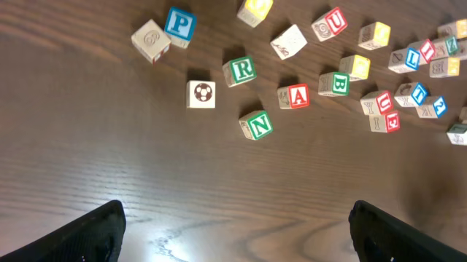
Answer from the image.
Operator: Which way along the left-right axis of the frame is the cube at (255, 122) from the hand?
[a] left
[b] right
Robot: [b]
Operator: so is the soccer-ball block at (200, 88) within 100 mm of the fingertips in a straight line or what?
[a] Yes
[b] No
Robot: [b]
